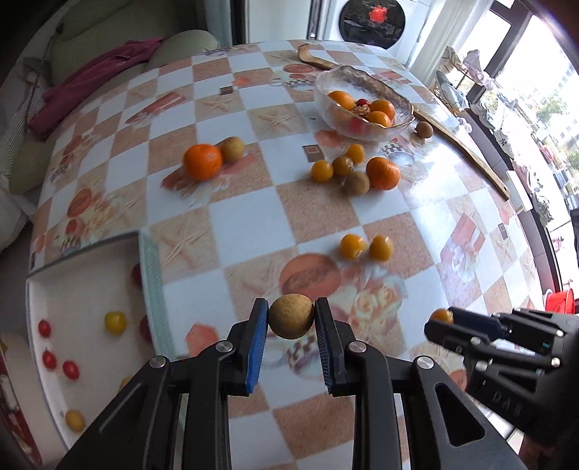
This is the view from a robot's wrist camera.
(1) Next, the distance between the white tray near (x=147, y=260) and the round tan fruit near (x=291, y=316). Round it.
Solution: Going straight from the white tray near (x=147, y=260) to the round tan fruit near (x=291, y=316) covers 5 in.
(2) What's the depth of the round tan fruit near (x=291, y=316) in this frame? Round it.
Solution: The round tan fruit near (x=291, y=316) is at a depth of 4 in.
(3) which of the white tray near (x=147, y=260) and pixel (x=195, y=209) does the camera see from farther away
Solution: Of the white tray near (x=147, y=260) and pixel (x=195, y=209), the one sitting further away is pixel (x=195, y=209).
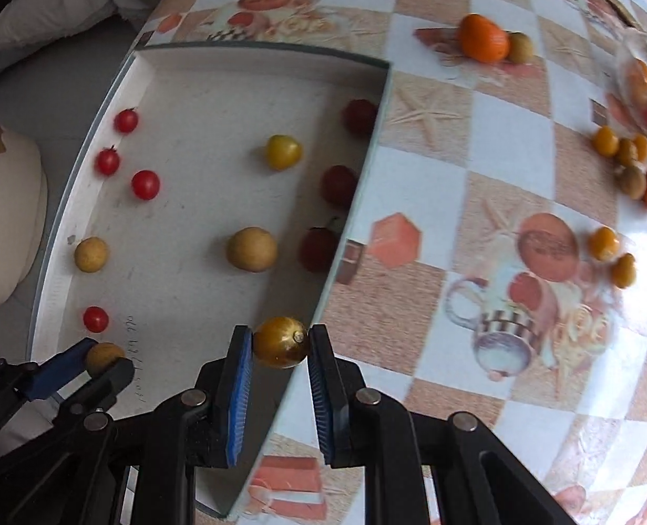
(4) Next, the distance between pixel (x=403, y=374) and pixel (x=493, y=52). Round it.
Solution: Going straight from pixel (x=403, y=374) to pixel (x=493, y=52) covers 9 in.
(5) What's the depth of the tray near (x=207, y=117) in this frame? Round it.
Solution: The tray near (x=207, y=117) is at a depth of 8 in.
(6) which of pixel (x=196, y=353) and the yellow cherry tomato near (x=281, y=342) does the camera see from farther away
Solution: Of pixel (x=196, y=353) and the yellow cherry tomato near (x=281, y=342), the one sitting further away is pixel (x=196, y=353).
